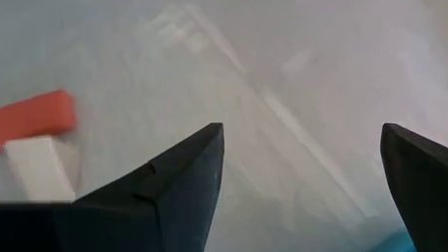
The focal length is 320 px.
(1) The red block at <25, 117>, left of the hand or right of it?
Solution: Left.
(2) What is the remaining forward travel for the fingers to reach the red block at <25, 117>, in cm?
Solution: ~12.0cm.
